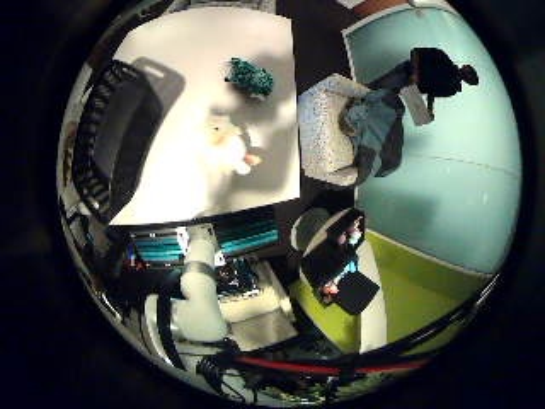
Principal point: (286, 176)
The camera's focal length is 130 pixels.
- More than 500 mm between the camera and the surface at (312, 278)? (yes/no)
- yes
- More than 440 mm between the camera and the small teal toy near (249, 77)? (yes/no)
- no
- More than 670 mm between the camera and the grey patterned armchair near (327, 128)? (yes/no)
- yes
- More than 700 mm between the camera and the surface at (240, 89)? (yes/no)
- no
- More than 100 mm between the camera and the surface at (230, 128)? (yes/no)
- yes
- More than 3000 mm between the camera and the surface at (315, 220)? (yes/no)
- no
